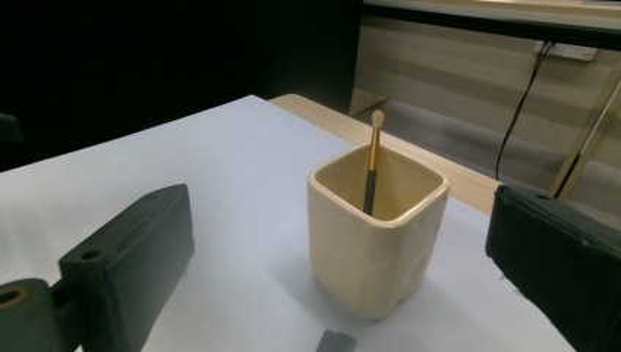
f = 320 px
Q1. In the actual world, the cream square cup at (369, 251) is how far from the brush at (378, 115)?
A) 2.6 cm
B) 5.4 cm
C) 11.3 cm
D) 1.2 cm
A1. C) 11.3 cm

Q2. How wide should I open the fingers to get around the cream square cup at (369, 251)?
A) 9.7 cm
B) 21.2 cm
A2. A) 9.7 cm

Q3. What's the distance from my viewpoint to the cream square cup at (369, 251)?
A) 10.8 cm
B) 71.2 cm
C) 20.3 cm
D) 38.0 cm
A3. C) 20.3 cm

